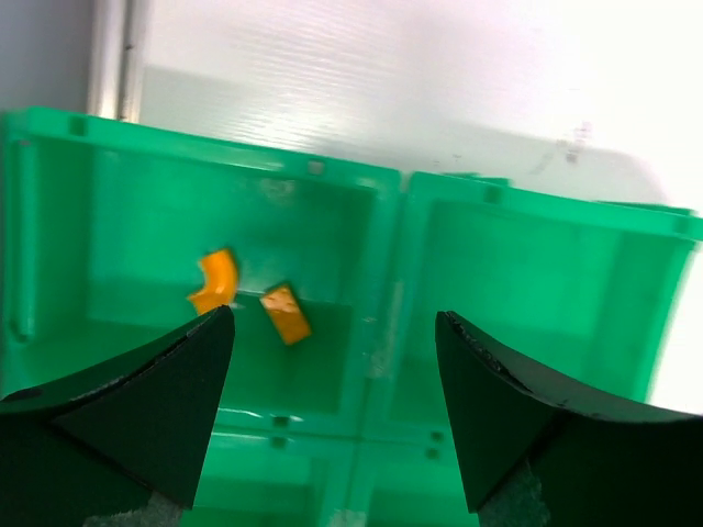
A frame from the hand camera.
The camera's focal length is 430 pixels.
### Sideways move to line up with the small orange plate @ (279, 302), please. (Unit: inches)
left by 1.4 inches

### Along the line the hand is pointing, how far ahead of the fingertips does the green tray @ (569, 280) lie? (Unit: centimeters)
8.5 centimeters

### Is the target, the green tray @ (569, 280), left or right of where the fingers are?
right

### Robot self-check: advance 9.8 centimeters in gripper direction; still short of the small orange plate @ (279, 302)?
nope

